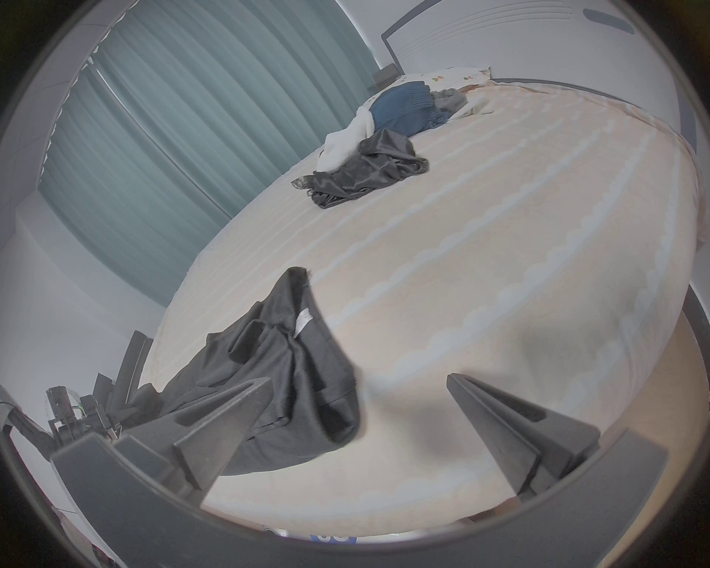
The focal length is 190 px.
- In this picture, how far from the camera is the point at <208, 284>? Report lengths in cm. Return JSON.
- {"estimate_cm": 53.7}
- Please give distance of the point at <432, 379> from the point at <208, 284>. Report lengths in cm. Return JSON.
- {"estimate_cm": 68.2}
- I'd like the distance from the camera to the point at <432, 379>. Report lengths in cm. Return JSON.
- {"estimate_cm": 11.2}
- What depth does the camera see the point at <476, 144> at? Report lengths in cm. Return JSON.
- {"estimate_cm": 23.7}
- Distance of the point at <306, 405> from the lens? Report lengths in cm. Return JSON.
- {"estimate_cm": 12.9}
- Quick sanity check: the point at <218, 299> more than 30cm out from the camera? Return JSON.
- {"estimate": true}
